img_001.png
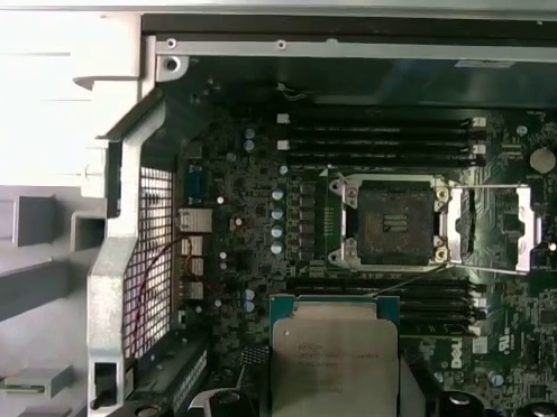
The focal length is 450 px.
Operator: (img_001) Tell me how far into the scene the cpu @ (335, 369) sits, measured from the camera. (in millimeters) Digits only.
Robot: 152
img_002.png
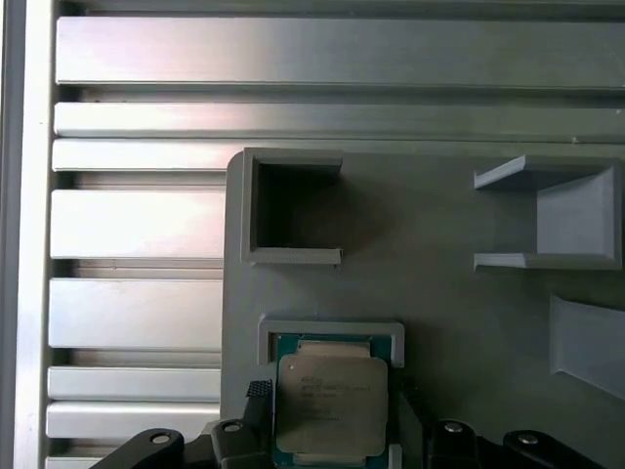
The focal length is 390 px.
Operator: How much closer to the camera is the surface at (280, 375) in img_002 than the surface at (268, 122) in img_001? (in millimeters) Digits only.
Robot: 195
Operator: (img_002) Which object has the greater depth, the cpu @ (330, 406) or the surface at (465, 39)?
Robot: surface at (465, 39)
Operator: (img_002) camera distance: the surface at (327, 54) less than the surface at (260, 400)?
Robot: nope
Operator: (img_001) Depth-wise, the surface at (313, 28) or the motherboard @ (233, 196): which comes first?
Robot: surface at (313, 28)
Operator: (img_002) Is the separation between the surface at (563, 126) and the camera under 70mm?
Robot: nope
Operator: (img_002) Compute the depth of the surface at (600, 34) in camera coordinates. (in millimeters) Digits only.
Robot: 176
